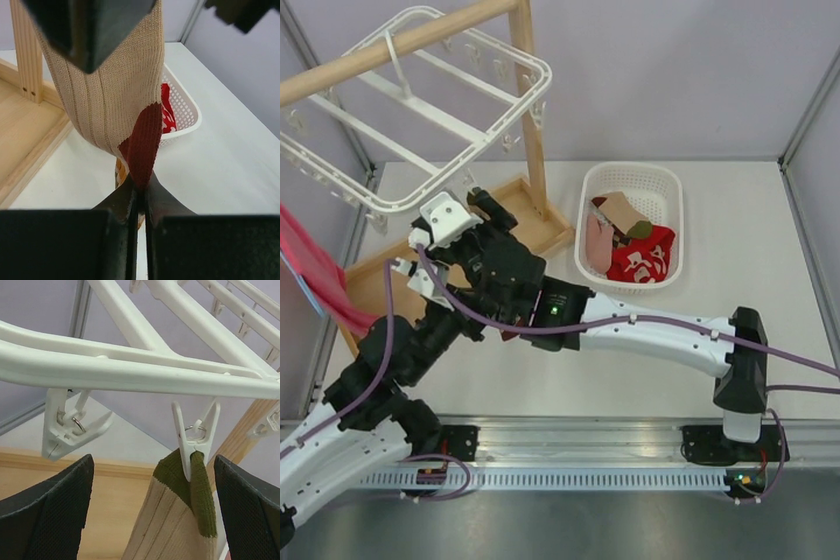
**Question:** What's the depth of the surface at <143, 301> in this frame?
**Answer:** ~25.0 inches

**Question:** How far into the scene is the surface at <82, 525>, counting from the camera?
**Answer:** ~4.8 inches

**Question:** Work out how far the surface at <88, 478> is from the camera's viewpoint.
**Answer:** ~5.3 inches

**Question:** Distance from camera: which is greater, the surface at <162, 512> or the surface at <217, 437>?
**Answer:** the surface at <217, 437>

**Question:** Looking at this photo, is the surface at <157, 383> or the surface at <175, 434> farther from where the picture was taken?
**Answer:** the surface at <175, 434>

**Question:** Find the real distance, not the image one, between the surface at <143, 301> and the surface at <82, 525>.
**Answer:** ~24.3 inches

